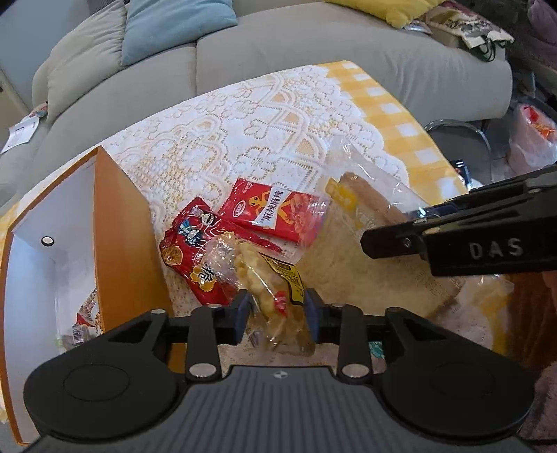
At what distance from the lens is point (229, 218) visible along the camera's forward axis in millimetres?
283

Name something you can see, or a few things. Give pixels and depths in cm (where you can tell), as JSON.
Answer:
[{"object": "orange box", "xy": [121, 222], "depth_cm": 22.1}, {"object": "clear waffle-snack bag", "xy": [268, 278]}]

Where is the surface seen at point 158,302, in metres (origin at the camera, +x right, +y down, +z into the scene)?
(-0.117, 0.066, 0.224)

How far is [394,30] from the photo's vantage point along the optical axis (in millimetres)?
512

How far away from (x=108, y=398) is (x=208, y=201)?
28.6 cm

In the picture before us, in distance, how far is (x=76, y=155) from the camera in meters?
0.478

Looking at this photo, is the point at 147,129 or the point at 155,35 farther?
the point at 155,35

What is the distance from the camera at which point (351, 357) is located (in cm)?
6.5

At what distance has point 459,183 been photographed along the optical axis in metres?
0.272

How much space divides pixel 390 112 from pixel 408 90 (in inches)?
12.40

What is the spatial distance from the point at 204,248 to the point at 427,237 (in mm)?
207

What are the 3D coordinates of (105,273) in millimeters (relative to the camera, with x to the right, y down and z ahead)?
(-129, 29, 159)

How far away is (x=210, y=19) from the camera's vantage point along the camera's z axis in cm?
61.0

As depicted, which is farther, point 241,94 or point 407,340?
point 241,94

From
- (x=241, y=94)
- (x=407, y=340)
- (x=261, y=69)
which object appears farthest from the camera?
(x=261, y=69)

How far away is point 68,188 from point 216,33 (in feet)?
2.285

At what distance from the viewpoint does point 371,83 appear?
39.3cm

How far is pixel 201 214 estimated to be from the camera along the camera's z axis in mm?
270
